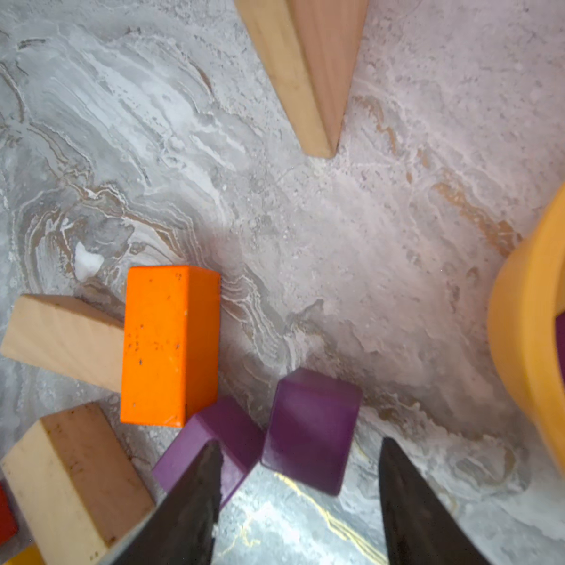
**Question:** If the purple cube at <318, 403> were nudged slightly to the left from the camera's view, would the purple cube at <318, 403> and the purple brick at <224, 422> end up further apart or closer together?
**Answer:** Closer together.

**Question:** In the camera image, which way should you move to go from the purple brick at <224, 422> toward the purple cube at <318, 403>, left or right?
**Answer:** Right.

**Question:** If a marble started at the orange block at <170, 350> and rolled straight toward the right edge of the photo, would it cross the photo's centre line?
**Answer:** Yes.

